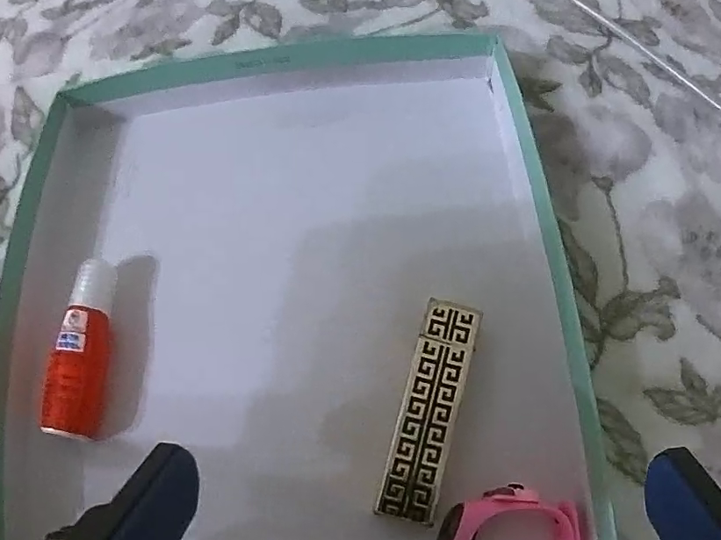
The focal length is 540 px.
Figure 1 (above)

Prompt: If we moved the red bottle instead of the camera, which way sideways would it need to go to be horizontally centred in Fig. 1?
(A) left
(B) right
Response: (B) right

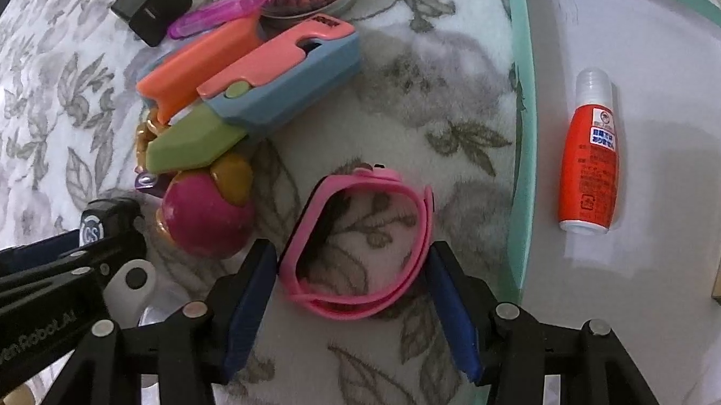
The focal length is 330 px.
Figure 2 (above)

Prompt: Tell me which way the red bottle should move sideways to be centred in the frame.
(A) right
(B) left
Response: (B) left

